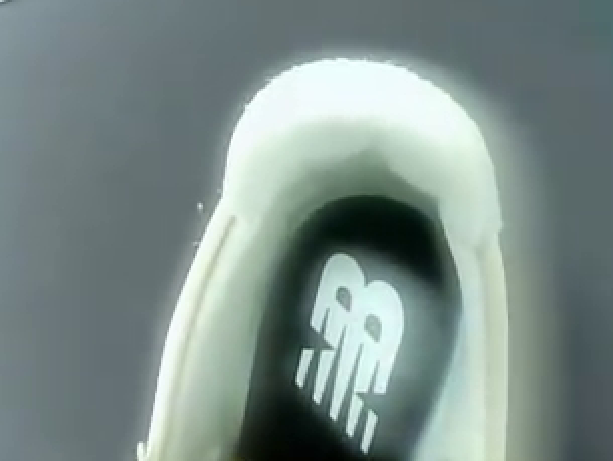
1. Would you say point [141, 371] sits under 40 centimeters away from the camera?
Yes
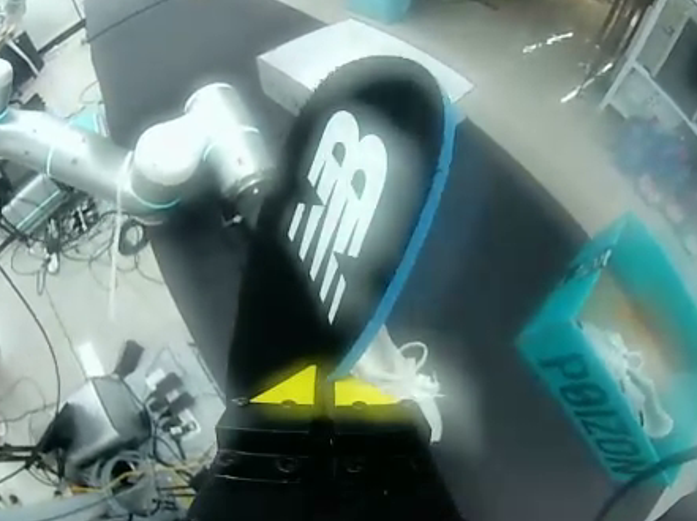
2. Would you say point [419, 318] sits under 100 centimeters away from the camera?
Yes
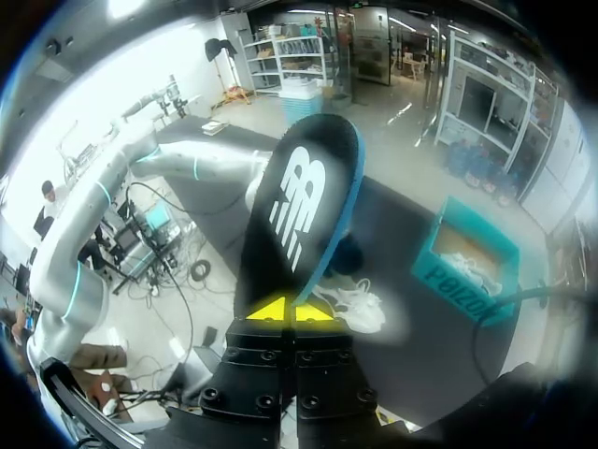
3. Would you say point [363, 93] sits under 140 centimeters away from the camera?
No
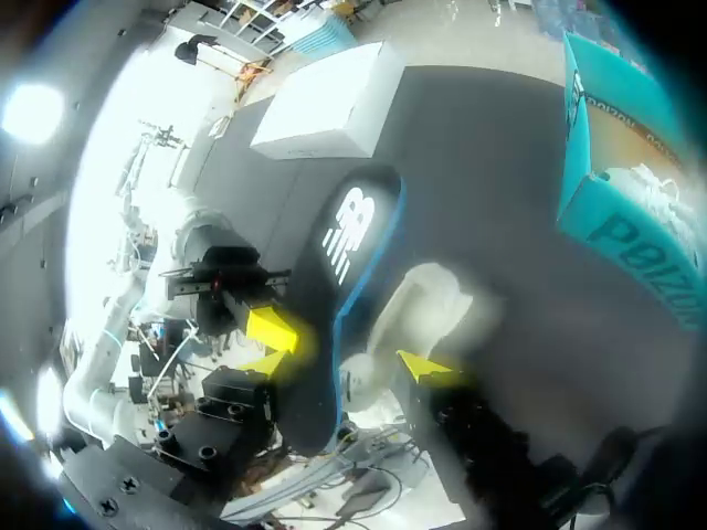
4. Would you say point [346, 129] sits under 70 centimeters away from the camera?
Yes
